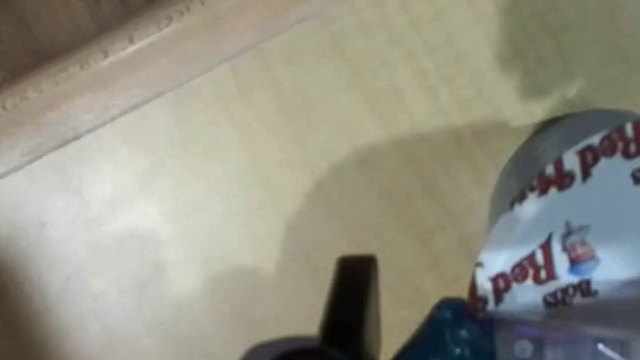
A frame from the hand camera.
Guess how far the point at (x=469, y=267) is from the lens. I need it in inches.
The depth is 10.3 in.
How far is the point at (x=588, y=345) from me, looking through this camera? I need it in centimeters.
About 16.5 cm.
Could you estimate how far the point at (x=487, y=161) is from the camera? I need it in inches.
Approximately 10.0 in.
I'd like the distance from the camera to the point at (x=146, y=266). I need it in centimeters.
It's roughly 27.3 cm from the lens.
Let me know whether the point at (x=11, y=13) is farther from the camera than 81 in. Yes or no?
no
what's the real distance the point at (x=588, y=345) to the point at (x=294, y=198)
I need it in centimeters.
roughly 11.9 cm
